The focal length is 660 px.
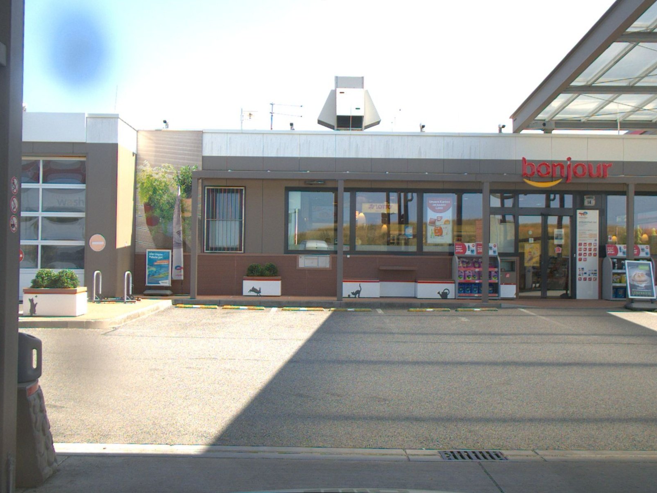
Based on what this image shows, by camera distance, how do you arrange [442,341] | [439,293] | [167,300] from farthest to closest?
[439,293]
[167,300]
[442,341]

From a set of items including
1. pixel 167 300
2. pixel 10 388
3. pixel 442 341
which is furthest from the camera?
pixel 167 300

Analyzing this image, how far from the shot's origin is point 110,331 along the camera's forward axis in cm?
1127

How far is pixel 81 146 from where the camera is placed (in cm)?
1646

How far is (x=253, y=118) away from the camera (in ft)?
66.0

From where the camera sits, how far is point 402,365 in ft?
28.8

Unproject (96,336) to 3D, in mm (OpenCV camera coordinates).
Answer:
(-3800, 1400, 10820)

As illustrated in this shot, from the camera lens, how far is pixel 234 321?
1338cm

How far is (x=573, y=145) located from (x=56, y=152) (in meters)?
13.7

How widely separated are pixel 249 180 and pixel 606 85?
10282mm

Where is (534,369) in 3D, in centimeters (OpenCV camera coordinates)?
(265, 151, 857)

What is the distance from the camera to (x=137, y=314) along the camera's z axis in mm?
13071

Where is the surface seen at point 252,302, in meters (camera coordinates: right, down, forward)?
(-1.89, 1.32, 16.48)

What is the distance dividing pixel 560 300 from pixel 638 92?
17.3ft

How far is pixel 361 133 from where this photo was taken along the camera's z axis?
60.2ft

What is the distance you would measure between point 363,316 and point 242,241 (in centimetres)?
501

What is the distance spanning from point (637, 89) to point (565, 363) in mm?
9432

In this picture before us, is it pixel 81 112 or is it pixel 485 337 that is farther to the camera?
pixel 81 112

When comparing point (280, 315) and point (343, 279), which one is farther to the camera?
point (343, 279)

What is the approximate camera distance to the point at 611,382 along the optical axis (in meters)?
7.75

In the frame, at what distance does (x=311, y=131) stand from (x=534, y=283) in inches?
383

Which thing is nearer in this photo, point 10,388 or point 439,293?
point 10,388

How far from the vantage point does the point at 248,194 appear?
18.3 meters
